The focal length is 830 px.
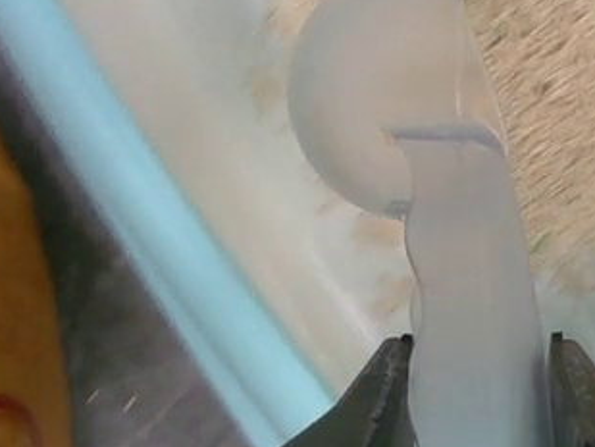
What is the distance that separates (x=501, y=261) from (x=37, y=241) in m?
0.28

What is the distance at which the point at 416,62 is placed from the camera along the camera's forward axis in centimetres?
15.6

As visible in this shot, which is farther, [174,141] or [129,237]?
[174,141]

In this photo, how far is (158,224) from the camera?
24.7 cm

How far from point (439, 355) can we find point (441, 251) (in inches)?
0.78

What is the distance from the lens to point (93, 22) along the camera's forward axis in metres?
0.38

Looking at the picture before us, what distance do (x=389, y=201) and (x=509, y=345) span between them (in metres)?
0.04

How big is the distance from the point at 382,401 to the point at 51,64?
0.17 meters

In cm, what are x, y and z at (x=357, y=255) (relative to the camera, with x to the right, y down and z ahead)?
(2.7, 1.4, 36.6)

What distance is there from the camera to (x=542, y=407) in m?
0.12

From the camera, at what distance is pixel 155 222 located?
0.811 ft

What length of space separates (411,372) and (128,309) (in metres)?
0.28

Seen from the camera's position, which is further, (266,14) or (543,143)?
(266,14)

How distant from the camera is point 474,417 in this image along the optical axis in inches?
4.67

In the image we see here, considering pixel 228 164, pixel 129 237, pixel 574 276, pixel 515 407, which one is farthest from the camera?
pixel 228 164

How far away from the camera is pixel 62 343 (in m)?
0.40

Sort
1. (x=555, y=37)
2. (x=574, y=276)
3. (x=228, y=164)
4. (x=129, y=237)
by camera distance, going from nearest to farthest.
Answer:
(x=129, y=237) < (x=555, y=37) < (x=574, y=276) < (x=228, y=164)

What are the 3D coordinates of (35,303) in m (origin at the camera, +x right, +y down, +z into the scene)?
(-0.097, 0.031, 0.351)

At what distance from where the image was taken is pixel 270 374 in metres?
0.26

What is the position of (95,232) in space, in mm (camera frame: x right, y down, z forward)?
(-84, 4, 390)

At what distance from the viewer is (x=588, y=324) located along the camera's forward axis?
1.144 ft

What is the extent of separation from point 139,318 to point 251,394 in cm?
13.9

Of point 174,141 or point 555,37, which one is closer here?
point 555,37
